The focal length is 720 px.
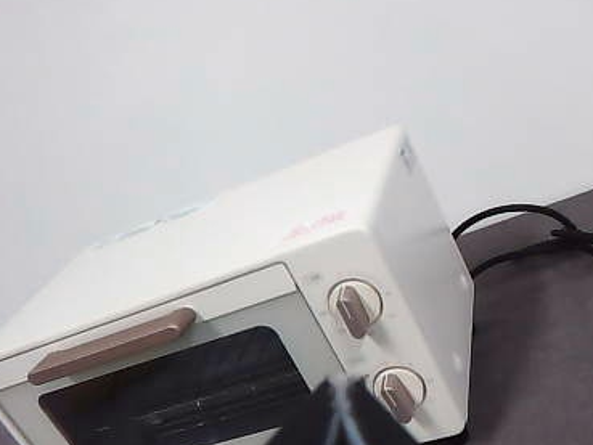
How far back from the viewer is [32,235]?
3.283 ft

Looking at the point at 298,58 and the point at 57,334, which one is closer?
the point at 57,334

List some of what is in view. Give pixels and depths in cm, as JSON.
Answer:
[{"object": "oven", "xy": [246, 346], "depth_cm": 52.6}]

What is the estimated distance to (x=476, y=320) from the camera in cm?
69.1

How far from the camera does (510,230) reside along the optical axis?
2.715ft

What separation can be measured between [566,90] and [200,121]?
423 millimetres

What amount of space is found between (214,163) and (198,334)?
1.329 ft

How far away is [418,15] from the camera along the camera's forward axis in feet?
2.570

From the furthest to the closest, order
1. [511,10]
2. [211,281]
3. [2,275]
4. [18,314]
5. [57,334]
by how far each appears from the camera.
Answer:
[2,275] > [511,10] > [18,314] > [57,334] > [211,281]

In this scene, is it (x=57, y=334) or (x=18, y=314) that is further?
(x=18, y=314)

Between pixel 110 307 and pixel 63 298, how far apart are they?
10.6cm

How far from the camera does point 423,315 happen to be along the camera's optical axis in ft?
1.642

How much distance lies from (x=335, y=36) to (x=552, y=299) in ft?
1.216

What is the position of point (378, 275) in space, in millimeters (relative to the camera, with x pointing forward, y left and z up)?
(471, -54, -35)

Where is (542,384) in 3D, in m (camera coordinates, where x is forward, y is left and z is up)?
(0.561, -0.196, -0.130)

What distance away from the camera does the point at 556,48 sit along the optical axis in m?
0.772

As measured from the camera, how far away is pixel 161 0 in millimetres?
830

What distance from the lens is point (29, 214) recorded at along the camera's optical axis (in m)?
0.986
